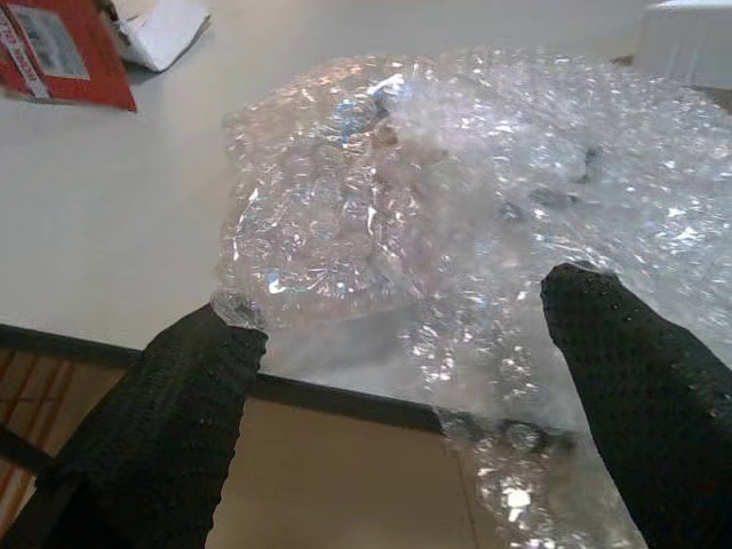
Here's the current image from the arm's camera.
### Need depth of point (152,431) from the camera.
a. 2.3 centimetres b. 1.4 centimetres c. 6.0 centimetres d. 3.7 centimetres
c.

### Need depth of point (428,170) from the camera.
a. 12.3 centimetres b. 18.7 centimetres
a.

### Need depth of point (512,464) from the camera.
a. 10.4 centimetres b. 20.1 centimetres
a.

### Need depth of point (343,214) from the camera.
a. 2.8 centimetres b. 5.8 centimetres c. 11.8 centimetres
c.

